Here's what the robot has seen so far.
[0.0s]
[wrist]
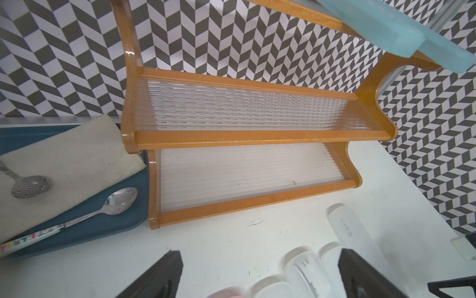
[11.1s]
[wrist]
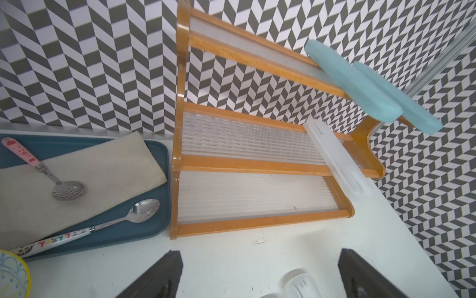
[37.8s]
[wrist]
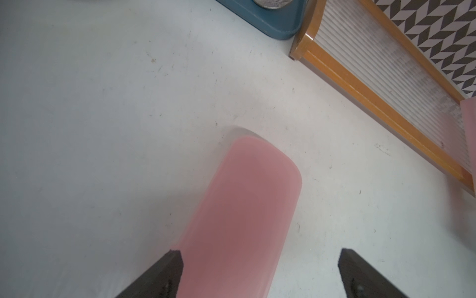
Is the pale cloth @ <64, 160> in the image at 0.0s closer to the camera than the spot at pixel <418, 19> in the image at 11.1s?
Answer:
yep
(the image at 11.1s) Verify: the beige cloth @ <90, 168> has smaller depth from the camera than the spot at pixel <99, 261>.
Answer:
nope
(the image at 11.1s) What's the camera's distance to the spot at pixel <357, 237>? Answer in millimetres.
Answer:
483
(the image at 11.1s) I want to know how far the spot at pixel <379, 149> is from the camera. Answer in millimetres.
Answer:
758
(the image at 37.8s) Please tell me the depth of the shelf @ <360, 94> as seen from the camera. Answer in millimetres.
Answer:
211
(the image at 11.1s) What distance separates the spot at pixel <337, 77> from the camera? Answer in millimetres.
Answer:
263
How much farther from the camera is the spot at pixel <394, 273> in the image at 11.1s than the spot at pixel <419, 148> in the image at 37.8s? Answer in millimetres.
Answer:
207
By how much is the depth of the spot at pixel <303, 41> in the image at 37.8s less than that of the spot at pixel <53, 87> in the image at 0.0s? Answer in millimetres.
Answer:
135
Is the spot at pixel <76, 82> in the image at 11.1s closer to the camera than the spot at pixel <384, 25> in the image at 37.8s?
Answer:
nope
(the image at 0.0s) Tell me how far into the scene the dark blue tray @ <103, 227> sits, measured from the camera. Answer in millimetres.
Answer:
260
